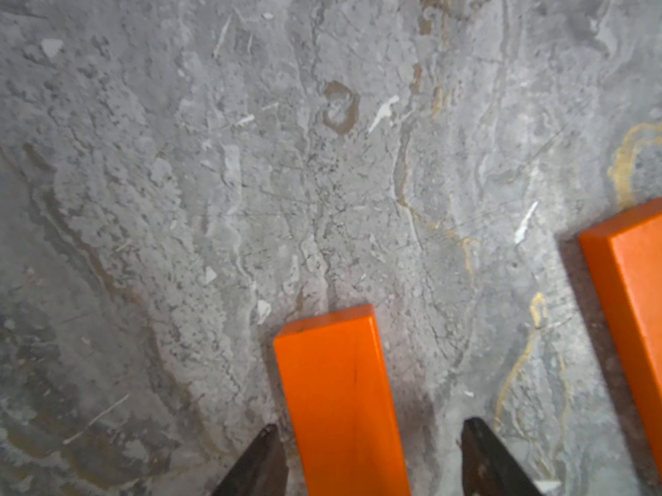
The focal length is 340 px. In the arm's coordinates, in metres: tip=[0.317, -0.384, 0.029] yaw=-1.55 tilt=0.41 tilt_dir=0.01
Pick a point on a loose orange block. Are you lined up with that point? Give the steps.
Loose orange block: at (343, 420)
Spot straight below the gripper: (374, 432)
Offset right in the picture ~ -0.009 m
Offset up in the picture ~ 0.004 m
Picture right, in the arm's axes = (cos(yaw), sin(yaw)) = (cos(-1.55), sin(-1.55)) = (0.021, -1.000)
Picture up, in the arm's axes = (-sin(yaw), cos(yaw)) = (1.000, 0.021)
Move = offset right * picture right + offset up * picture up = -0.009 * (0.021, -1.000) + 0.004 * (1.000, 0.021) = (0.004, 0.009) m
New position = tip + move = (0.317, -0.384) + (0.004, 0.009) = (0.321, -0.375) m
Distance to move = sqrt(0.004**2 + 0.009**2) = 0.010 m
Lined up (within 0.02 m)? 0.010 < 0.02, so yes
